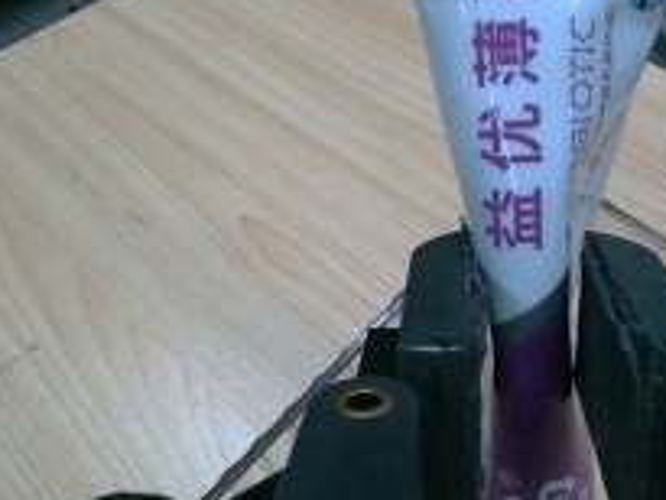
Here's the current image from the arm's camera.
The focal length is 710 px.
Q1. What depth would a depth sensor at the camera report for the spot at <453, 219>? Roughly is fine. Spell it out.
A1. two hundred sixty-three millimetres

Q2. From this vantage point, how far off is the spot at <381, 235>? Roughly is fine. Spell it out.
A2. two hundred sixty-two millimetres

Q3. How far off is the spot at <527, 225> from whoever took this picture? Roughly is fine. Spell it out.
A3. eighty-six millimetres

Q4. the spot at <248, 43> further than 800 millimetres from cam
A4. no

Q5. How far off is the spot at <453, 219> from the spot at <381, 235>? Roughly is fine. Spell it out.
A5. twenty-eight millimetres

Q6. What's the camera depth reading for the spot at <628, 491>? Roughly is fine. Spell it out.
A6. seventy-four millimetres

